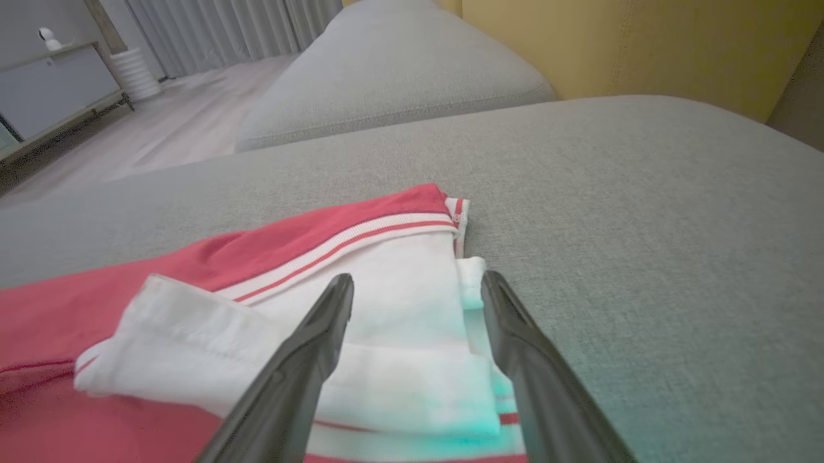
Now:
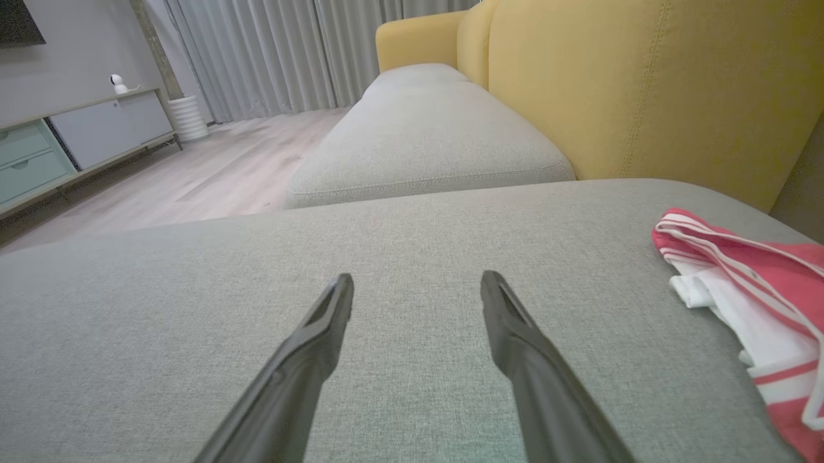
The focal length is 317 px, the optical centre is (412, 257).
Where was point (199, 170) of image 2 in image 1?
[153, 130]
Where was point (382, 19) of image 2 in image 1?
out of view
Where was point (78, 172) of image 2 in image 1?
[20, 143]
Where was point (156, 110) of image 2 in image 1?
[97, 67]
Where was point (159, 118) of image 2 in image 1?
[102, 76]
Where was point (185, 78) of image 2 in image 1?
[126, 29]
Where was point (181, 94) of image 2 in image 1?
[124, 46]
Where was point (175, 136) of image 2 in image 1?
[124, 96]
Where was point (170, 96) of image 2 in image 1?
[112, 50]
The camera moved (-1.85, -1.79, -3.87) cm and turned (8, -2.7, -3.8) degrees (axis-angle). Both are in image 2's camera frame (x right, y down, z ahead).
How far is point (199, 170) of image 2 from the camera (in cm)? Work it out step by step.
In image 1: (153, 130)
Lens distortion: small
Without the rotation = (153, 130) rotated by (-8, 2.7, 3.8) degrees = (195, 168)
Shift in x = 195 − 199 = -4 px, too small to triangulate
Depth ≈ 202.6 cm
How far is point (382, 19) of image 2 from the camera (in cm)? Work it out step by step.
In image 1: out of view, so can't triangulate
Depth ≈ 299.3 cm
